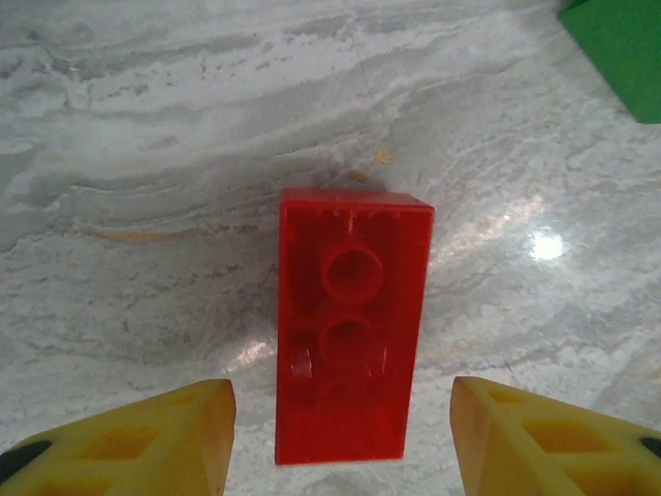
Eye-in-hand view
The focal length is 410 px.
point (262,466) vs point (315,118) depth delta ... 0.027 metres
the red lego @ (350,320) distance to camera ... 0.090 metres
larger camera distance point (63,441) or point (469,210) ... Point (469,210)
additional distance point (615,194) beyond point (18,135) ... 0.024 metres
